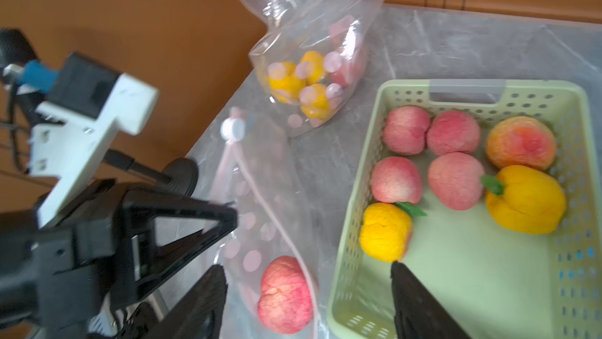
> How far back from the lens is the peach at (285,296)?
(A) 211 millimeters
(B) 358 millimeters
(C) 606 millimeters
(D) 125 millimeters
(A)
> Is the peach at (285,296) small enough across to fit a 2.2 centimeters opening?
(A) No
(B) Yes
(A)
